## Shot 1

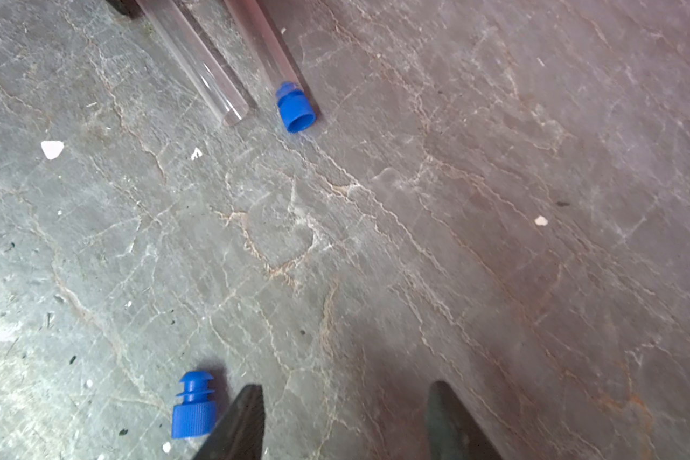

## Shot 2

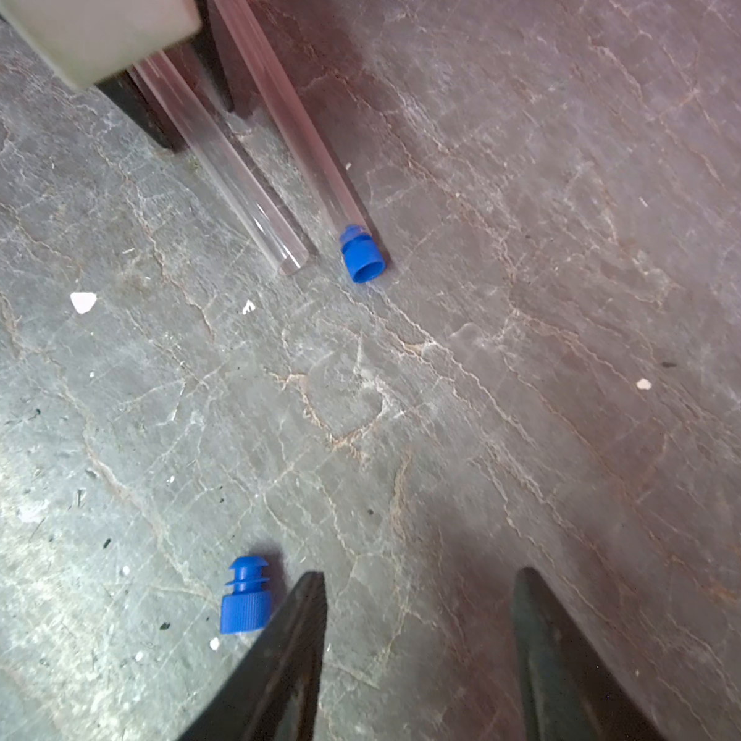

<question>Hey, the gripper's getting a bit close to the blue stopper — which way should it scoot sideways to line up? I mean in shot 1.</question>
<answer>Left</answer>
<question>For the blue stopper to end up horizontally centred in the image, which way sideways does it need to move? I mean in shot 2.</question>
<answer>Right</answer>
